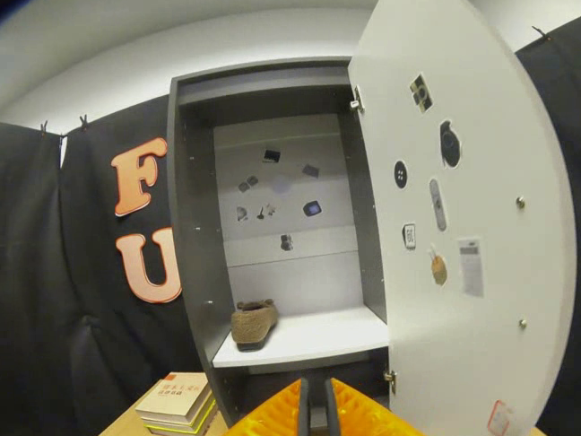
- Which of the two, the spot at pixel 241,238 or the white shelf at 328,336, is further from the camera?
- The spot at pixel 241,238
- Who's farther from the camera here, the spot at pixel 468,154 or the brown shoe at 254,324?
- The brown shoe at 254,324
- Determine the distance from the brown shoe at 254,324 to the spot at pixel 468,154.
- 44cm
- Compare the depth of the spot at pixel 88,139 and the shoe cabinet at 194,222; which is closer to the camera?
- The shoe cabinet at 194,222
- depth check: the spot at pixel 432,170 vs the spot at pixel 340,296, which is farther
- The spot at pixel 340,296
- please estimate depth for the spot at pixel 419,161
- 30cm
